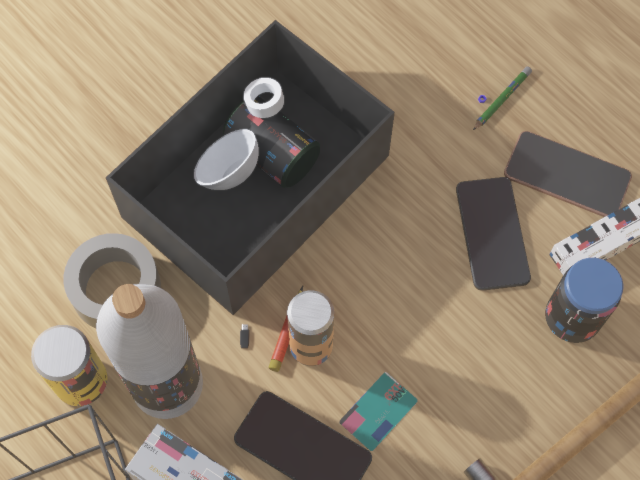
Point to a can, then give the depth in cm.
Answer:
[69,365], 125.2 cm

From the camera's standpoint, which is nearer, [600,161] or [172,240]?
[172,240]

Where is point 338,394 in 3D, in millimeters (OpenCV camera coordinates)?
(23, 188, 1366)

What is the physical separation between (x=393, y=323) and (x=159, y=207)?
13.33 inches

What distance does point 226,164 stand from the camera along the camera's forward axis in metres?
1.437

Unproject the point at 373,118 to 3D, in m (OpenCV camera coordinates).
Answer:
(0.068, -0.155, 1.427)

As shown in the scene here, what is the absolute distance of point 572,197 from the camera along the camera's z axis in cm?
145.9

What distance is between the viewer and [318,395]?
1365 millimetres

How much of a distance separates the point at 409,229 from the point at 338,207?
3.80 inches

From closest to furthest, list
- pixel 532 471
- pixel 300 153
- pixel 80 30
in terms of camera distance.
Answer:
pixel 532 471, pixel 300 153, pixel 80 30

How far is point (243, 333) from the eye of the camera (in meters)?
1.390

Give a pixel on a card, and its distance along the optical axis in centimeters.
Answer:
(378,411), 135.7 centimeters

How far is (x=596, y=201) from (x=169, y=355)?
0.620 m

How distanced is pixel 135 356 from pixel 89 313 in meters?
0.243

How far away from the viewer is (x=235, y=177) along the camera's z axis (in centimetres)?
136.7

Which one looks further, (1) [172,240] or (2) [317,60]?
(2) [317,60]

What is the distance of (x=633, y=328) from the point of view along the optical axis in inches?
55.10

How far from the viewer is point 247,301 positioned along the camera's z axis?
1.411 m

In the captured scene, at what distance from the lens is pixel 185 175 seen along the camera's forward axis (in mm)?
1475
